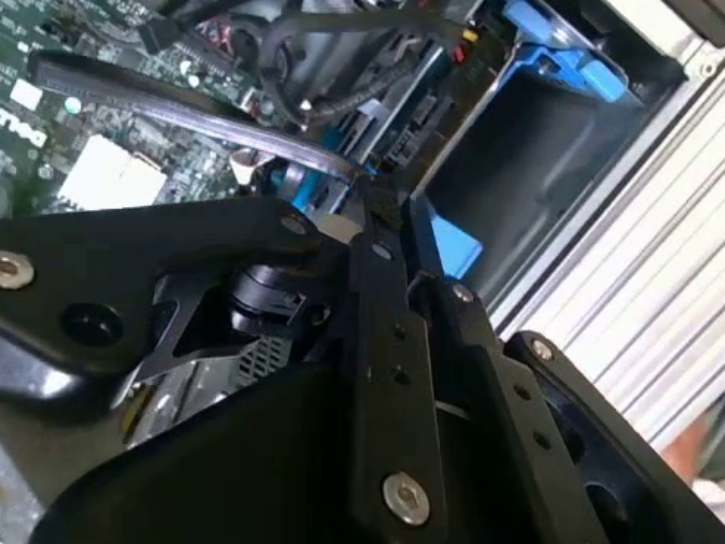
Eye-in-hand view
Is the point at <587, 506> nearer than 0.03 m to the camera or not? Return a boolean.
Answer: false
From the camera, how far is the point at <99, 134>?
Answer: Roughly 31 cm from the viewpoint.
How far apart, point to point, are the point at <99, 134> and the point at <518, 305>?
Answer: Around 24 cm, point to point.
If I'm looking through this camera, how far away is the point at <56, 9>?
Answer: I'd estimate 29 cm.
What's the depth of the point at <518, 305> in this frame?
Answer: 21 cm from the camera.
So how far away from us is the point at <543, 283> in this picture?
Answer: Estimated at 20 cm.
